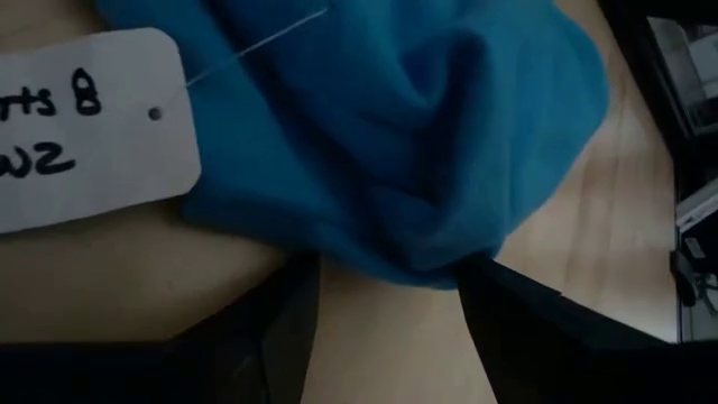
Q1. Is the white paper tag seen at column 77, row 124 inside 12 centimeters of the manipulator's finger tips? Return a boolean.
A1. True

